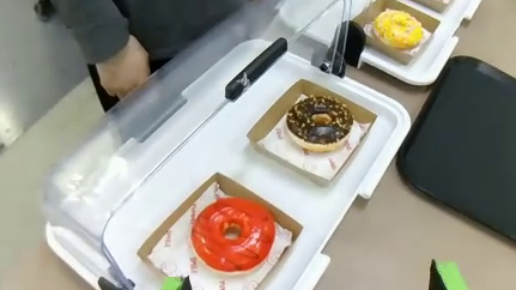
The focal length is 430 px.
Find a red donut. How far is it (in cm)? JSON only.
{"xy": [235, 231], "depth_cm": 49.7}
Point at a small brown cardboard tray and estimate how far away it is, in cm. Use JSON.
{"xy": [392, 53], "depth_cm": 72.8}
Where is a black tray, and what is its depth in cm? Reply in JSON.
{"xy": [485, 149], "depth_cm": 62.8}
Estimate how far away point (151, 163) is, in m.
0.343
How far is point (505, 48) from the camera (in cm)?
80.6
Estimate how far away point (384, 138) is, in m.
0.610
